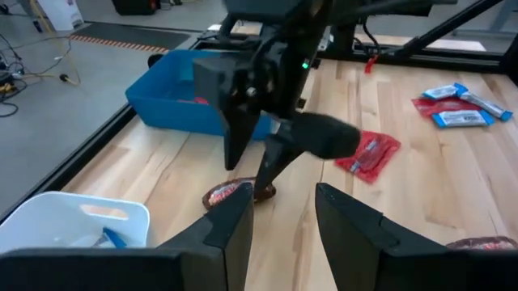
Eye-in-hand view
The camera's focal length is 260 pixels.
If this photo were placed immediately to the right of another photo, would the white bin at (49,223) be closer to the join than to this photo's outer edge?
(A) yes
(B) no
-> (A) yes
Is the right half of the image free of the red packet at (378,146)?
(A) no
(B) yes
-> (A) no
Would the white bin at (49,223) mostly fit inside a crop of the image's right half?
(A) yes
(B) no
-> (B) no
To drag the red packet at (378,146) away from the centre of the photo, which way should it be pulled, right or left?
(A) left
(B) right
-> (B) right
